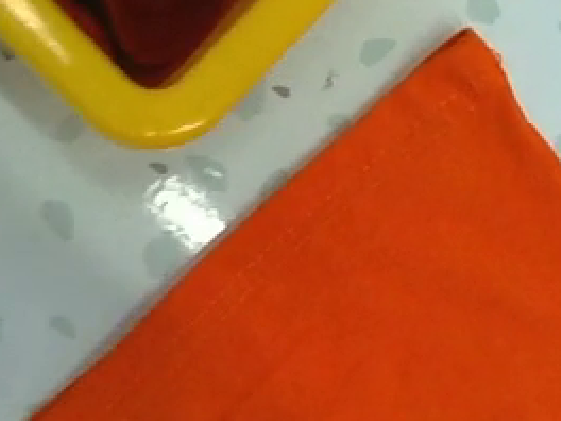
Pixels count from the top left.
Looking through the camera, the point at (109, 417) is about 23.3 cm away.
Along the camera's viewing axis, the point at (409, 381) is 25.8 cm out.
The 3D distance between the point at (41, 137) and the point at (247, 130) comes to 5.8 cm.
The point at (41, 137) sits 22.7 cm from the camera.
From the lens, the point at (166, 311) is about 23.7 cm away.
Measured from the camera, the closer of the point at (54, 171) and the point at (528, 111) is the point at (54, 171).
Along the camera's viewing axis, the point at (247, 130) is 24.3 cm out.
